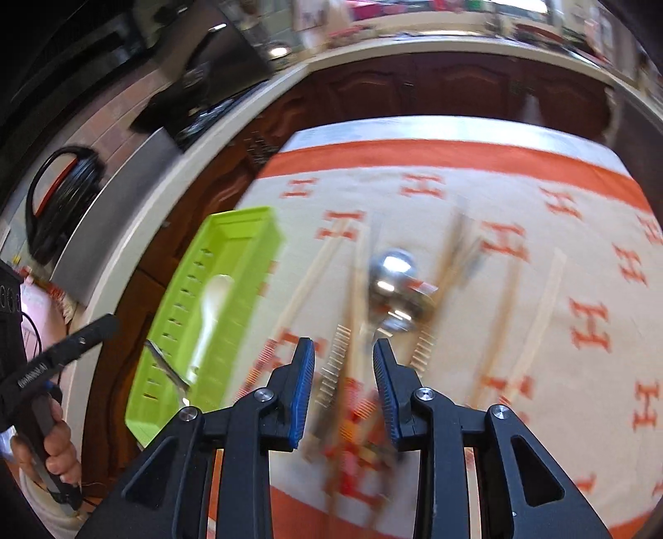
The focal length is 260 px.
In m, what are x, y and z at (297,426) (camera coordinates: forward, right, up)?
(0.070, -0.014, -0.045)

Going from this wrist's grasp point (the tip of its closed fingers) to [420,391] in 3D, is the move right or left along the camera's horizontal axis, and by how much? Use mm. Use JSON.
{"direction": "right", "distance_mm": 25}

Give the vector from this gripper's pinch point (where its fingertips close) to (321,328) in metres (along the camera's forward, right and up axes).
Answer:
(0.095, -0.021, -0.002)

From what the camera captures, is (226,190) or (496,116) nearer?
(226,190)

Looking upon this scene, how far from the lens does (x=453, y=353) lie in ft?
0.58

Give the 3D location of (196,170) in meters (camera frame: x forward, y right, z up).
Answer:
(0.391, -0.281, 0.219)

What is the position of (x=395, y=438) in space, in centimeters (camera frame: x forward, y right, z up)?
(6.5, 1.6, -4.6)

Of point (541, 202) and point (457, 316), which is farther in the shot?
point (541, 202)

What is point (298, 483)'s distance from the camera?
6.19 inches

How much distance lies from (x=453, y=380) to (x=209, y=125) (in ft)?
2.25

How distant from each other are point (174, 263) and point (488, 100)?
98.7cm

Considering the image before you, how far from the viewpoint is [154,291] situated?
36.6cm

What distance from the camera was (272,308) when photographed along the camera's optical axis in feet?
0.83

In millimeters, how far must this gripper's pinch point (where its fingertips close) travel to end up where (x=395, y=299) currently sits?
94

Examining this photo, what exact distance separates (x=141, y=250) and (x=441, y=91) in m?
0.91

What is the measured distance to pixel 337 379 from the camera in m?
0.19

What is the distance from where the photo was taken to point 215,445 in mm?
63

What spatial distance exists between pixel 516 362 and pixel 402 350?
0.09 metres

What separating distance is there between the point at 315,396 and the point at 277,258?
0.530 ft

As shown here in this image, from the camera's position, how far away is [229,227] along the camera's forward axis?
0.31m

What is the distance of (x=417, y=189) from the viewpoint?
0.892 ft

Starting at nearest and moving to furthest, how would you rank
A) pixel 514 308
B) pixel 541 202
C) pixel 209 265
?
pixel 514 308, pixel 541 202, pixel 209 265

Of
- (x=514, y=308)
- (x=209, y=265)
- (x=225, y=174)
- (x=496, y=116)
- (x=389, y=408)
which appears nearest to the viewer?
(x=389, y=408)

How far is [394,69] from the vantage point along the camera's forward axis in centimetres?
58.2

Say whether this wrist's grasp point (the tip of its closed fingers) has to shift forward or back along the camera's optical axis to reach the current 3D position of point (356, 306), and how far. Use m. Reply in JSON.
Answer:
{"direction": "forward", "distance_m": 0.093}

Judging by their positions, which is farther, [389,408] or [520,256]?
[520,256]

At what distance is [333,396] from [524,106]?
96.2 centimetres
